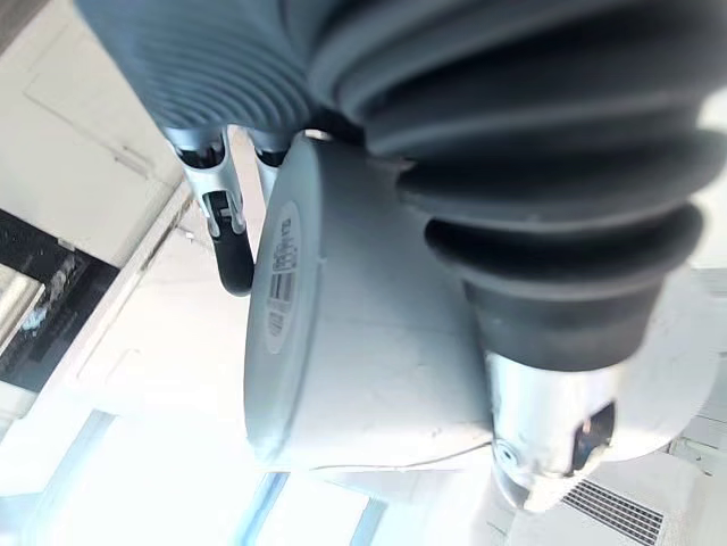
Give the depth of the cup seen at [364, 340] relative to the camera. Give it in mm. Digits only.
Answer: 76
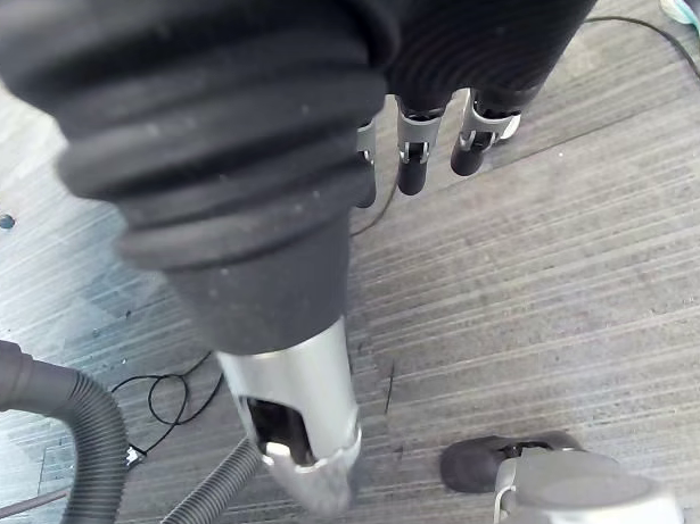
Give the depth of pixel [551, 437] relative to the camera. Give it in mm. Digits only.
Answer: 479
